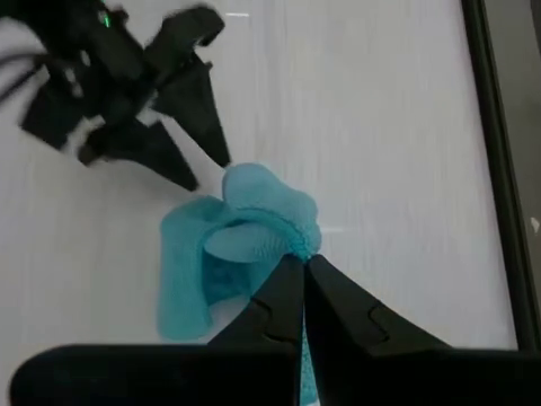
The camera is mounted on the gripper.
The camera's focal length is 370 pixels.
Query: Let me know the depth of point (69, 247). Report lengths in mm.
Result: Looks like 374 mm.
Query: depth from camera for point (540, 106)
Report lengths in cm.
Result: Looks like 150.6 cm.
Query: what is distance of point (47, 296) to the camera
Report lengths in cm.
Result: It's about 36.2 cm away.
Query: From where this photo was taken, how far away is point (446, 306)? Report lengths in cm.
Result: Depth: 42.8 cm.
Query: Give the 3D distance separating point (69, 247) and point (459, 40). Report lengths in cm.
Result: Around 56.2 cm, point to point.
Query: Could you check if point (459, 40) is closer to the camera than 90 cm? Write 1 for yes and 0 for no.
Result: 1
